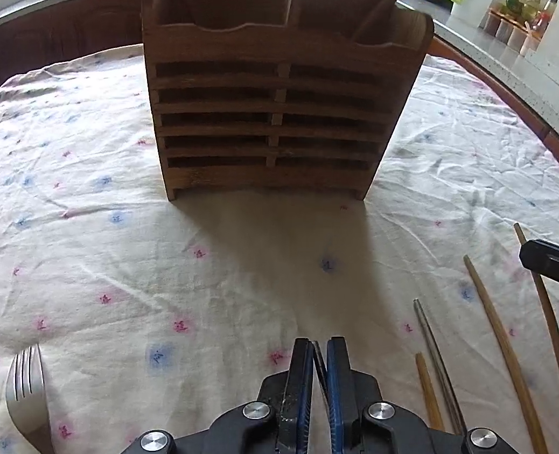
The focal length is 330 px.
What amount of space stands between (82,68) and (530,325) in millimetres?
561

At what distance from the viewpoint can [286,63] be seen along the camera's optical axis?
15.5cm

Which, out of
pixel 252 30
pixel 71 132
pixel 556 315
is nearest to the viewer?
pixel 252 30

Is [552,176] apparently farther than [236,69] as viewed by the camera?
Yes

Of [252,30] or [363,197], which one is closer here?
[252,30]

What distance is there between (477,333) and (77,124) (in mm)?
373

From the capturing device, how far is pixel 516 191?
28.0cm

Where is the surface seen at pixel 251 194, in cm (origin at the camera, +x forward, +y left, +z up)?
(22.4, 1.9, 2.2)

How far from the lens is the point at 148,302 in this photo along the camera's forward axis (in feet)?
0.54

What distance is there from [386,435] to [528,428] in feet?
0.52

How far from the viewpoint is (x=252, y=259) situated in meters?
0.19

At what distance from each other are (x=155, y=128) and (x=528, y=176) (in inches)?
15.03

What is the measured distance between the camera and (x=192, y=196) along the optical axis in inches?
8.57

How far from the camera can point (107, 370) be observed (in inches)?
5.43

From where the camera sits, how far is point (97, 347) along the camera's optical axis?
145 millimetres

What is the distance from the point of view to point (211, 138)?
0.620 ft

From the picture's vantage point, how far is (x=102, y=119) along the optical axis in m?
0.27

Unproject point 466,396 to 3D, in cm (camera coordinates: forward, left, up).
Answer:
(14.4, -10.2, -9.2)

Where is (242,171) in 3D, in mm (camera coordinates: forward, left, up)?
(209, 24, 35)

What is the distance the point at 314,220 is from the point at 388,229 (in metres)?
0.05

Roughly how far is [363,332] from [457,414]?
7.1 cm

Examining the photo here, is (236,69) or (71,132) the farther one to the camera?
(71,132)

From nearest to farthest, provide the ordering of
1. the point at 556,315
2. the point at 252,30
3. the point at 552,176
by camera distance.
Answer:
1. the point at 252,30
2. the point at 556,315
3. the point at 552,176
